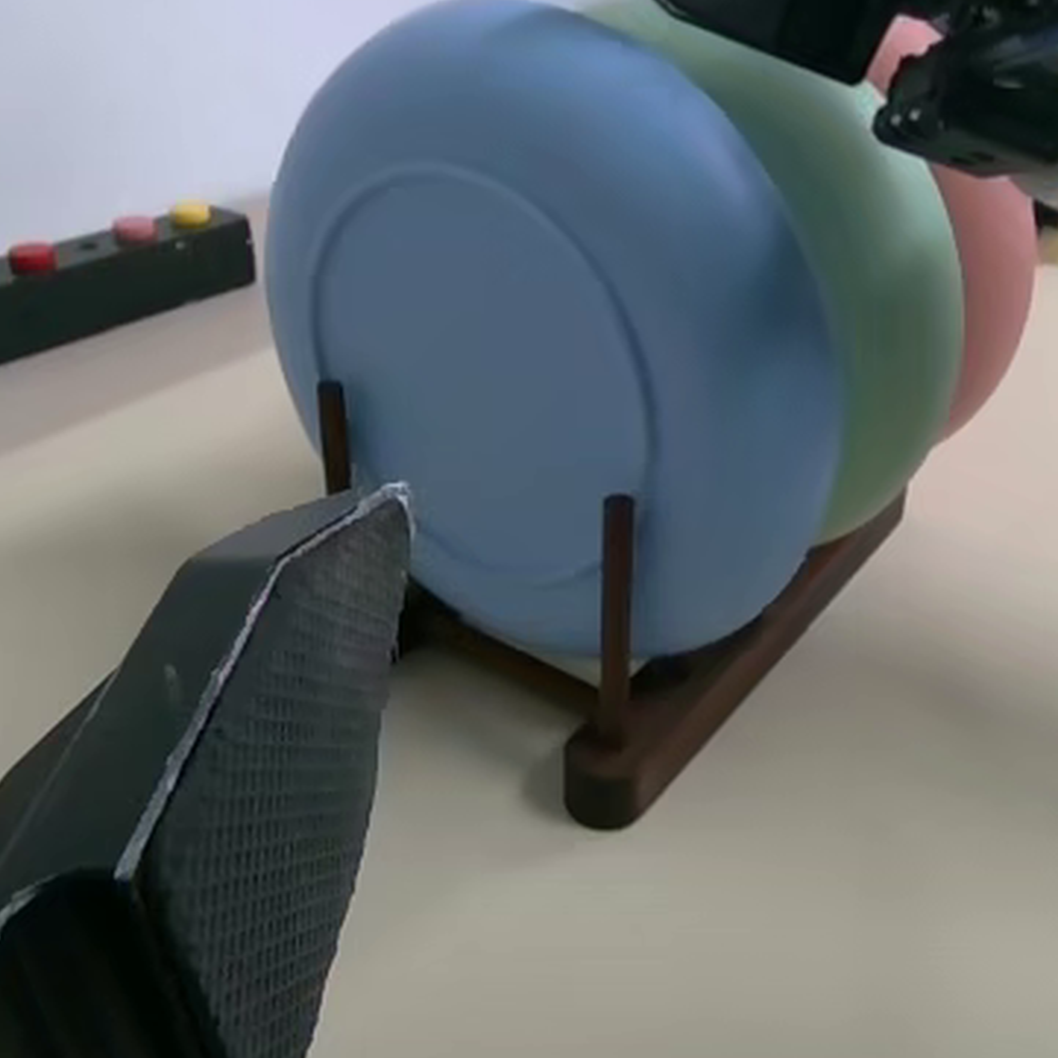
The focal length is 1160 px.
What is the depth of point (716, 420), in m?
0.27
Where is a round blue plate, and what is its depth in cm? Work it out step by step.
Position in the image: (534, 256)
Endpoints: (358, 50), (760, 609)
Size in the image = sqrt((760 - 358)**2 + (609 - 50)**2) = 689 px
Real size ~ 17.5 cm
Distance from the camera = focal length * real size / size in the image = 1160 * 17.5 / 689 = 29.5 cm
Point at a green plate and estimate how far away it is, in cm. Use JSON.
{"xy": [866, 209], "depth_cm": 30.5}
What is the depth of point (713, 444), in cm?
26.7
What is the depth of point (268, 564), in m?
0.08
